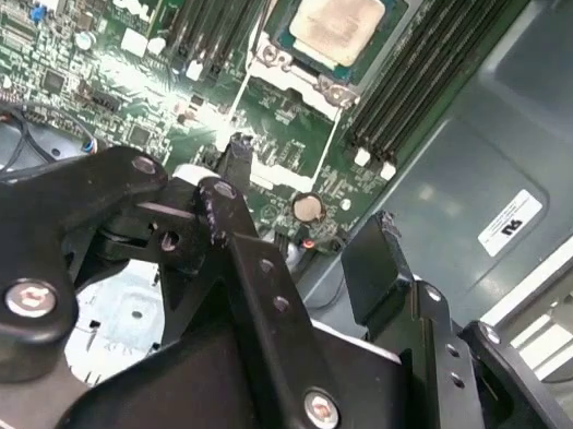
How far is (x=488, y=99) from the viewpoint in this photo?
0.808 feet

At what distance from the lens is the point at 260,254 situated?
0.294ft

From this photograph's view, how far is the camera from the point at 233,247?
8.8 centimetres

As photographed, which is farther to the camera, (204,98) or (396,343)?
(204,98)

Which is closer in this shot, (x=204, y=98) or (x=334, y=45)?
(x=334, y=45)

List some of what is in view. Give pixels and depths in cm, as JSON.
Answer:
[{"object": "cpu", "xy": [343, 12], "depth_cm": 23.9}]

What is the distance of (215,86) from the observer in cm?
26.6

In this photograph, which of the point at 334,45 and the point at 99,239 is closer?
the point at 99,239

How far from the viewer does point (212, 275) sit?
0.304 feet

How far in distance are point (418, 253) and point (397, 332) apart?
5.51 inches

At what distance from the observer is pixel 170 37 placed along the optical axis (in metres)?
0.243

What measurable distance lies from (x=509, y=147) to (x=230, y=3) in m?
0.165

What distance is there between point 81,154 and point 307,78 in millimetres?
163

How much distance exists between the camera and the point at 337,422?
62 mm

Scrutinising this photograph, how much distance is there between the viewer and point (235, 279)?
0.082m

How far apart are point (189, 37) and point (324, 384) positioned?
8.98 inches

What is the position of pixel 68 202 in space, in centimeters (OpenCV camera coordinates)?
(-4.1, -0.2, 8.0)

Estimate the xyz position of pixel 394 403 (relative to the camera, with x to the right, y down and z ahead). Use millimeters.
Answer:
(20, 36, 81)
